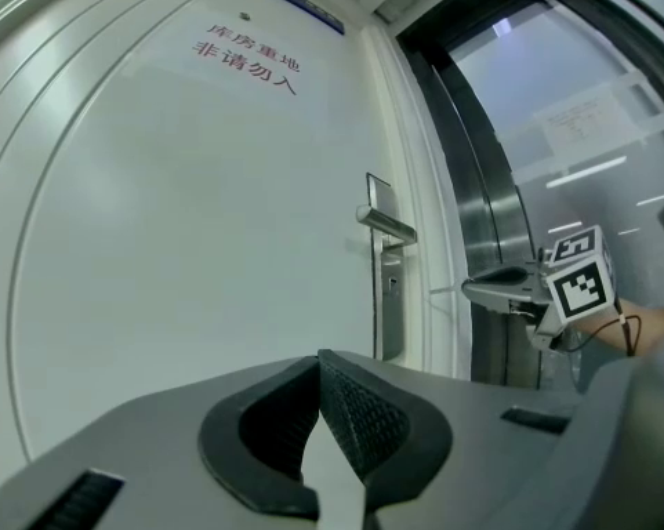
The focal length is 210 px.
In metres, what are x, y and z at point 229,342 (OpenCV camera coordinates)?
(-0.100, 0.079, 0.186)

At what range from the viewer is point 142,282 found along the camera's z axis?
0.472 feet

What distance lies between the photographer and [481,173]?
632mm

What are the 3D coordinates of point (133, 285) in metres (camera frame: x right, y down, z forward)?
(-0.174, 0.020, 0.138)

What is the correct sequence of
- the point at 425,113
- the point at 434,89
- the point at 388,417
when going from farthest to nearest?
the point at 434,89, the point at 425,113, the point at 388,417

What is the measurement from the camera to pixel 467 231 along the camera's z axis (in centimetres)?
57.1

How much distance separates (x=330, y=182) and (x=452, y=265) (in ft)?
0.980

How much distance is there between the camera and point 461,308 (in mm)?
481

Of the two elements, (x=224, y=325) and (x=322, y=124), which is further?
(x=322, y=124)

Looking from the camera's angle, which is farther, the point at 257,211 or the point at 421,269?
the point at 421,269

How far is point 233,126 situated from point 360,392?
302 millimetres

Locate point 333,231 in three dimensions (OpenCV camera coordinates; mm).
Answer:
(2, -48, 292)

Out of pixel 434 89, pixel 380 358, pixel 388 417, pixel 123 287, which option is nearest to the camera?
pixel 388 417

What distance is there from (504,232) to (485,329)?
0.321m

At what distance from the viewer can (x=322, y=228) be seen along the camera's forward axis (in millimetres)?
281

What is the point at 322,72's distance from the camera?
349 millimetres

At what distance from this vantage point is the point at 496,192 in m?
0.595

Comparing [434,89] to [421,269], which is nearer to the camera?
[421,269]

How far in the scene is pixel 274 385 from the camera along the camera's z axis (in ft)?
0.247

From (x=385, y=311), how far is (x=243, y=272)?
224 mm

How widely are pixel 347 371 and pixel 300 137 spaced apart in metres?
0.316

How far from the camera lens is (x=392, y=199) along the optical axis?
15.51 inches

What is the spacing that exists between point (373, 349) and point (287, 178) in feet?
0.902
